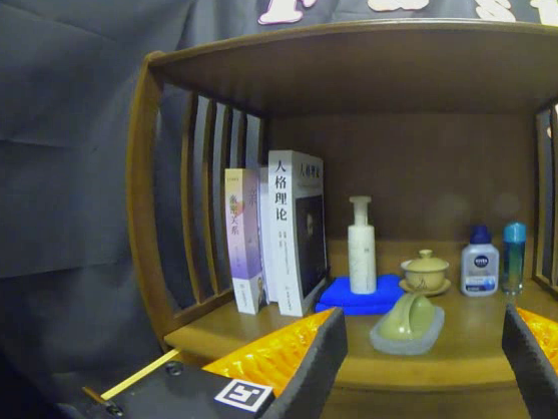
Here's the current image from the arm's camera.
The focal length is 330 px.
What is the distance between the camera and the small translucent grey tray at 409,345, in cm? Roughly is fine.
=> Roughly 31 centimetres
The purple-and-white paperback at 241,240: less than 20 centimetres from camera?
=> No
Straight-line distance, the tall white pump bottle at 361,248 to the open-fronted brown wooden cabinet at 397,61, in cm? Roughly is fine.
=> Roughly 31 centimetres
